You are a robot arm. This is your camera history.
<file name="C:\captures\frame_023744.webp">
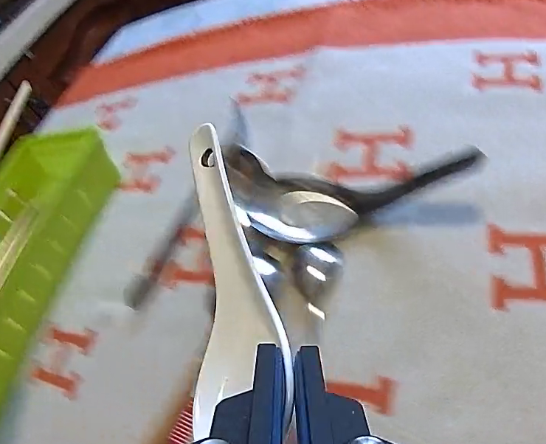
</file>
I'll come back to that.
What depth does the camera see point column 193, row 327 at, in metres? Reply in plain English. Roughly 0.229 m from the viewpoint.
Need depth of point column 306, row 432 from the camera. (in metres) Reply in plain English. Looks like 0.086 m.
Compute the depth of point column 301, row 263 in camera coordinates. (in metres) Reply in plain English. Roughly 0.225 m from the viewpoint.
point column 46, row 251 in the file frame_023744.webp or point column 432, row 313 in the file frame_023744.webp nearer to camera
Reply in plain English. Point column 432, row 313 in the file frame_023744.webp is closer to the camera.
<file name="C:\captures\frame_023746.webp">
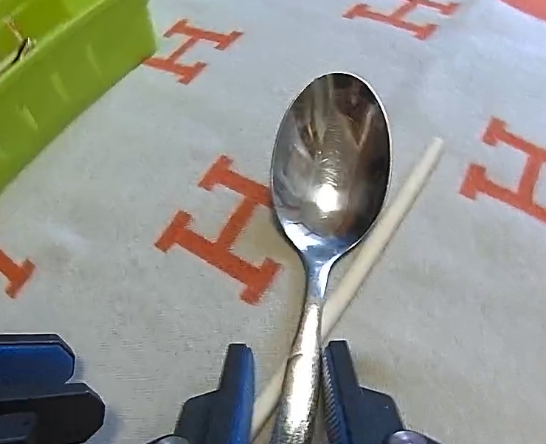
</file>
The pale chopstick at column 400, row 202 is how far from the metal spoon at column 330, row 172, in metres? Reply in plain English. roughly 0.027 m
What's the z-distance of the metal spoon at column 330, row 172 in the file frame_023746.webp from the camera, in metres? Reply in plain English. Somewhere near 0.147 m.
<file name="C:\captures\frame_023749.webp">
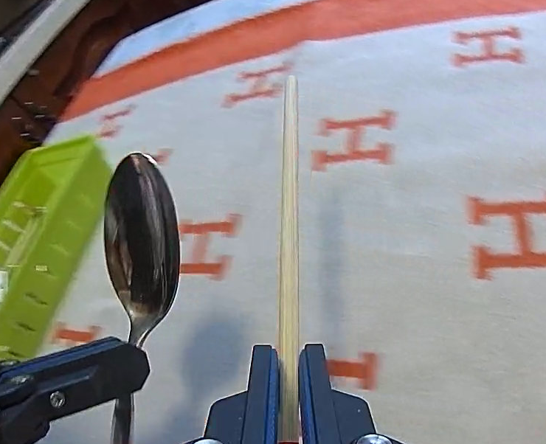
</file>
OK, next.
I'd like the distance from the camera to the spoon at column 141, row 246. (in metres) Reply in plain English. That's 0.153 m.
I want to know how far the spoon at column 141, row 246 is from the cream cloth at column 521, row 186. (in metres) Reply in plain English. Best guess: 0.173 m.
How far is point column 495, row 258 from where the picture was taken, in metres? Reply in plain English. It's 0.181 m away.
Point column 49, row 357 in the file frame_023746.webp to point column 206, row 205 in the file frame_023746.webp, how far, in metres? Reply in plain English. They're about 0.076 m apart.
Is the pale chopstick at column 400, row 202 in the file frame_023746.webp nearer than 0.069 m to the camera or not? no
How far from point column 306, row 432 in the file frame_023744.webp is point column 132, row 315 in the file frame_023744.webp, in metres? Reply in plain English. The distance is about 0.186 m.
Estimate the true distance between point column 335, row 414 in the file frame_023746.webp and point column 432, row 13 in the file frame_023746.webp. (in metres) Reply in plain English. Close to 0.207 m.
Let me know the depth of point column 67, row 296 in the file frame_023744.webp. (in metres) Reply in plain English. Close to 0.281 m.
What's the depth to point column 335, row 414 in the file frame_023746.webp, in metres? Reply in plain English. About 0.089 m.
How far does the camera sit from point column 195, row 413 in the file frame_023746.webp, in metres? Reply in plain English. The camera is 0.091 m from point column 195, row 413 in the file frame_023746.webp.
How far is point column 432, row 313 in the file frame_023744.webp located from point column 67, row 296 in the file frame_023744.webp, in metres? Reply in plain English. About 0.230 m, straight-line.
